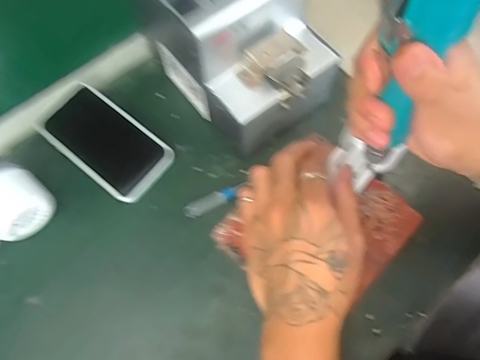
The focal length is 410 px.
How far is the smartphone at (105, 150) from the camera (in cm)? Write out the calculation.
Edge pixels: (57, 102), (154, 183)
Actual size across the view ~ 13.8 cm
Size in pixels = sqrt((154 - 57)**2 + (183 - 102)**2) = 126 px
Depth = focal length * actual size / size in pixels = 410 * 13.8 / 126 = 44.9 cm
